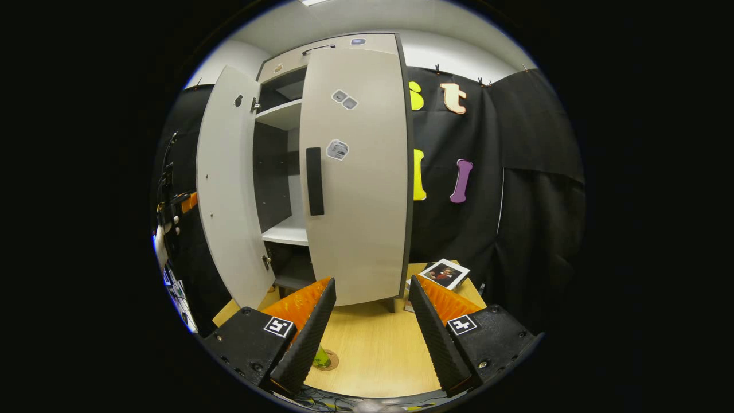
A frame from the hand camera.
- the point at column 463, row 332 depth: 5.6 centimeters
- nearer of the point at column 381, row 297 and the point at column 273, row 190: the point at column 381, row 297
- foreground pick, the point at column 343, row 309 vs the point at column 378, row 124: the point at column 378, row 124
- the point at column 341, row 213 depth value: 39.5 centimeters
- distance camera to the point at column 294, row 166: 67.3 centimeters
